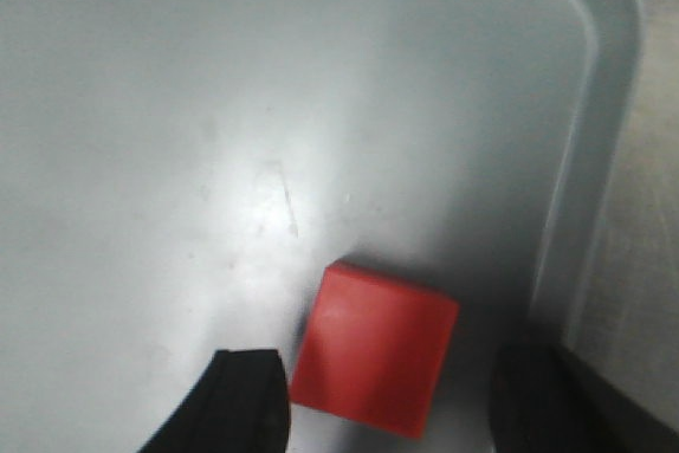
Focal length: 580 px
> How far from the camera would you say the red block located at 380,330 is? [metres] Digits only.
0.15
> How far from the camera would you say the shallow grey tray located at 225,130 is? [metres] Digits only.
0.18
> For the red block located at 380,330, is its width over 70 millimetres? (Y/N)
N
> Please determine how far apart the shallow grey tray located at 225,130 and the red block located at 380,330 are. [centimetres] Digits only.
8
